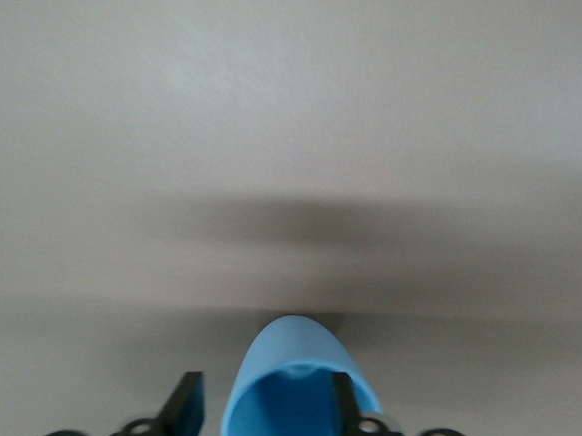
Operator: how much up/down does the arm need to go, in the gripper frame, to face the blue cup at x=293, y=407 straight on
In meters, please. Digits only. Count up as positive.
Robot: -0.054
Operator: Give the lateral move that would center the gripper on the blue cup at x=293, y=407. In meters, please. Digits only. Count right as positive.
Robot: +0.012
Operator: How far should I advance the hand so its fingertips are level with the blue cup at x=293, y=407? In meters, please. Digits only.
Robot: 0.089
